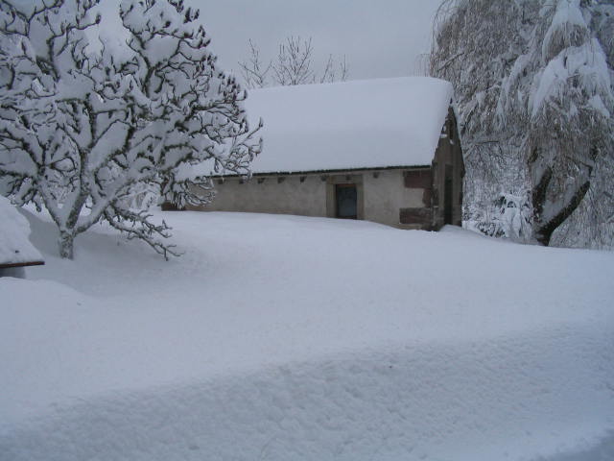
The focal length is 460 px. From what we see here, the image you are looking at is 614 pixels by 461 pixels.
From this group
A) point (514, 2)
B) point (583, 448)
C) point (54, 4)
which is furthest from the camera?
point (514, 2)

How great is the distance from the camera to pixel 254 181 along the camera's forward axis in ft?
39.1

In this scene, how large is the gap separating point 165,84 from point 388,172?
621 cm

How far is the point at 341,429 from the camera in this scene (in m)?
3.62

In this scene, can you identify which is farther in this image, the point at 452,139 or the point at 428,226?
the point at 452,139

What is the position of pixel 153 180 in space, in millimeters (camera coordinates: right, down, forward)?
(-2116, -692, 6262)

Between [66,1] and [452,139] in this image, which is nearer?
[66,1]

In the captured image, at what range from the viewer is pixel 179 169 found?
6.39 meters

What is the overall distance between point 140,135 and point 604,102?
369 inches

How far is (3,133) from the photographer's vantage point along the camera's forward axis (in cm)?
553

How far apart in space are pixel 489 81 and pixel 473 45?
1.10 meters

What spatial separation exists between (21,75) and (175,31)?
2.06 m

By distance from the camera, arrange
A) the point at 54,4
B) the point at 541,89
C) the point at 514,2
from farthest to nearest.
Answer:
the point at 514,2
the point at 541,89
the point at 54,4

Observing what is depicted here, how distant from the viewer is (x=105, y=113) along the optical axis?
617 cm

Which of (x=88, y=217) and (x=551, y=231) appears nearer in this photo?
(x=88, y=217)

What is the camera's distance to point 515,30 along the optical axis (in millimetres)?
12172

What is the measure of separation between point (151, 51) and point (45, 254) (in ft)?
9.40

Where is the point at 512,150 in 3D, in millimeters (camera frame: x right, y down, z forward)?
(5905, -2299, 13078)

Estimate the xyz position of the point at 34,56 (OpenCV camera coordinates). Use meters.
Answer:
(-3.27, -2.08, 5.46)

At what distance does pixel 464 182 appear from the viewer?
610 inches

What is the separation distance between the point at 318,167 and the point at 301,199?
1.06m

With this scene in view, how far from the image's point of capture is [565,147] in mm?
10203

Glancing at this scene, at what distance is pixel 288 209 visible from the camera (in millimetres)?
11797
